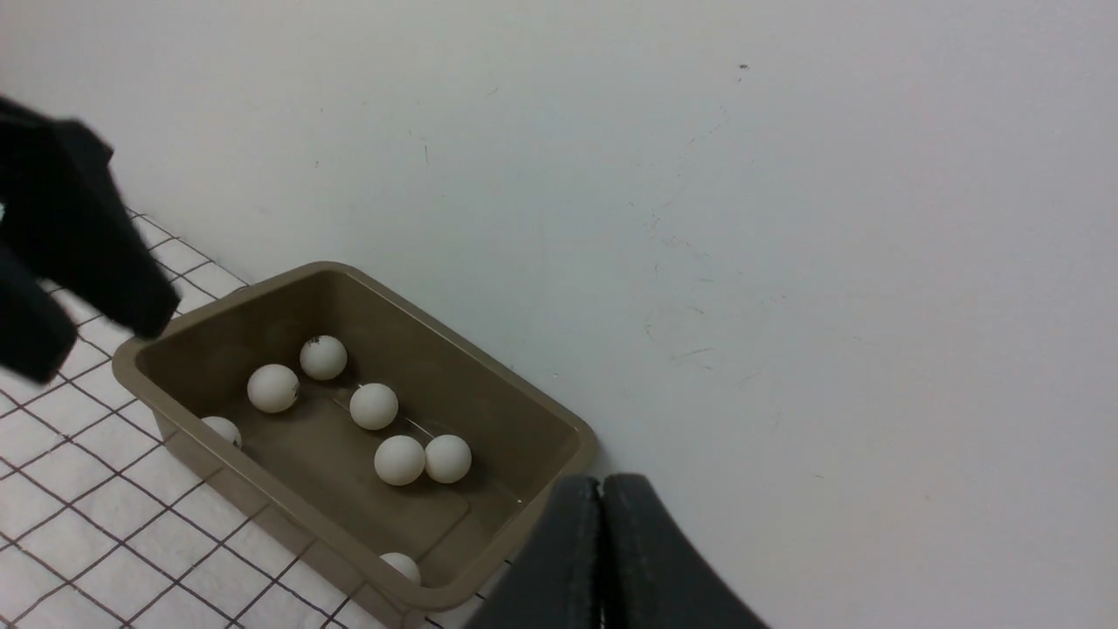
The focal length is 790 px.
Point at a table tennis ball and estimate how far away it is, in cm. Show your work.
Position in the image: (273, 383)
Edge pixels: (272, 364), (272, 412)
Size in pixels = 412 - 364 = 48 px
Real size ≈ 3.9 cm
Distance from the camera = focal length * real size / size in pixels = 790 * 3.9 / 48 = 64.2 cm
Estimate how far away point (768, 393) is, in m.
0.565
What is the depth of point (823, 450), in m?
0.562
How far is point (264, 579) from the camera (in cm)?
55.0
